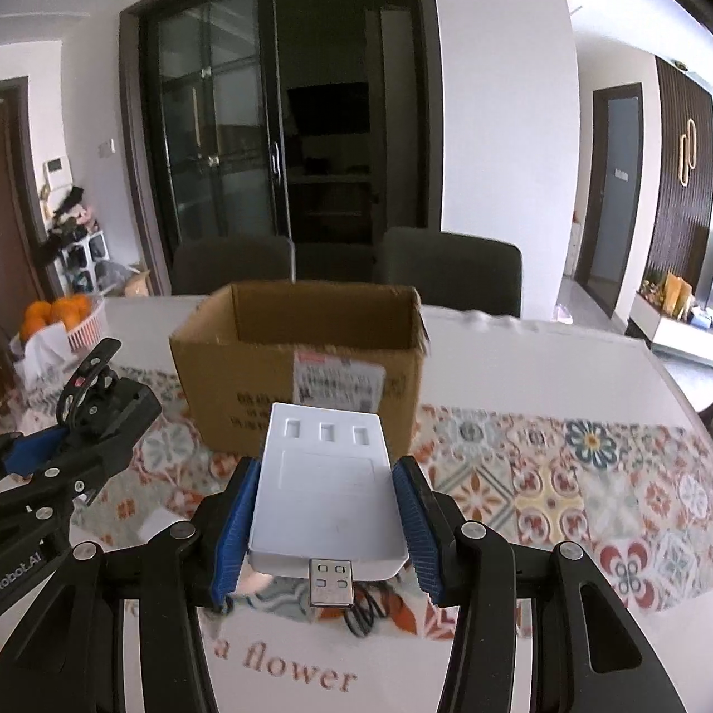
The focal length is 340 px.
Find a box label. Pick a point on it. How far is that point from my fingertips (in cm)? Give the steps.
Where the fingertips would meet: pixel (329, 471), depth ≈ 12.9 cm
Box label: pixel (340, 384), depth ≈ 28.7 cm
Forward = object depth − fingertip depth = 28.7 − 12.9 = 15.8 cm
Right of the fingertips ≈ 1.0 cm
Down from the fingertips ≈ -3.1 cm
Straight-line distance = √(forward² + right² + down²) = √(15.8² + 1.0² + (-3.1)²) = 16.1 cm
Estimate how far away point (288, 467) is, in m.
0.117
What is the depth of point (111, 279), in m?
1.623
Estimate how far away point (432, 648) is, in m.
0.204
